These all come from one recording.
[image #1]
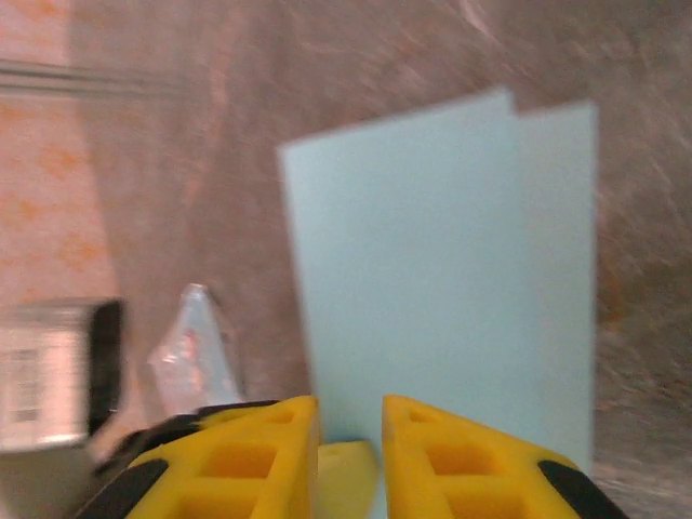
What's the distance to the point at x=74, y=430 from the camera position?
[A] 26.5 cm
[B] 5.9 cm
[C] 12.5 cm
C
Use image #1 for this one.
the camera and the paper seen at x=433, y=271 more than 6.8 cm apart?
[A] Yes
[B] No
A
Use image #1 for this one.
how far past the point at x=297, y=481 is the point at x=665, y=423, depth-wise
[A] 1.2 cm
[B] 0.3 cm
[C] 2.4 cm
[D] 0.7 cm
C
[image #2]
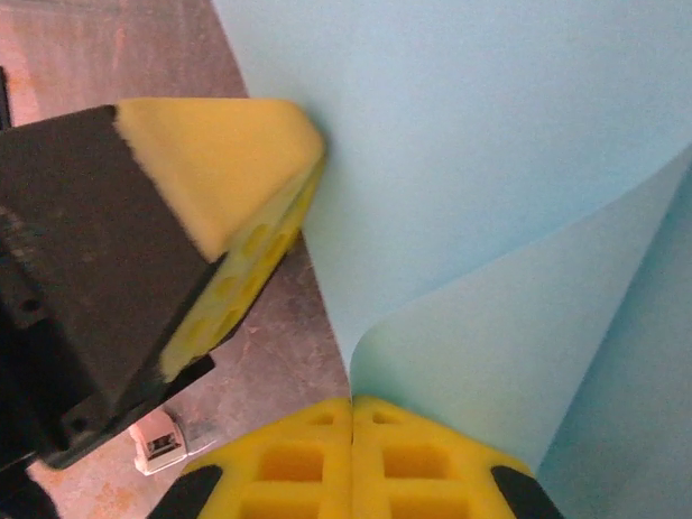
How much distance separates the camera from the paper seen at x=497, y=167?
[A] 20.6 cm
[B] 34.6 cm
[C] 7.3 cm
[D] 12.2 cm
C
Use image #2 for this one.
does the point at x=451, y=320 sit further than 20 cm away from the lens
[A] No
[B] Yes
A
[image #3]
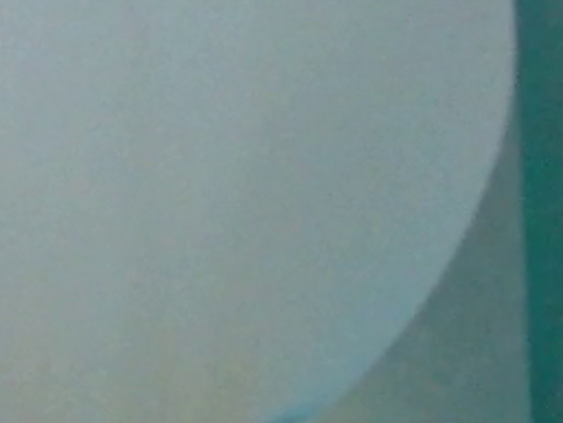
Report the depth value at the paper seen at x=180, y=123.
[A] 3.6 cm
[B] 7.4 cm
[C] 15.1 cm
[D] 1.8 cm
B
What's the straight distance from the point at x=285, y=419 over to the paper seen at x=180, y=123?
2.7 cm
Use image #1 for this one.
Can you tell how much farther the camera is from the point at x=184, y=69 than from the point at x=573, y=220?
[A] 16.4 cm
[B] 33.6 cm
A
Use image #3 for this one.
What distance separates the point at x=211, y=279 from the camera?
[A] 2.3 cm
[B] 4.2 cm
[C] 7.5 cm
C
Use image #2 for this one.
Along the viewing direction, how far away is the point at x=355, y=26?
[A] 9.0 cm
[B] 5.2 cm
A
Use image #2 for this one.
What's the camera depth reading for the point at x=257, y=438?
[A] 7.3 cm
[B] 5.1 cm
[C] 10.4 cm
A
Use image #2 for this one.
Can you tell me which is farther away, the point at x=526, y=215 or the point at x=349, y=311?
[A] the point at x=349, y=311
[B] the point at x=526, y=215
A
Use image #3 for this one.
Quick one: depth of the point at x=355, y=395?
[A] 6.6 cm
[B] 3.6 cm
A
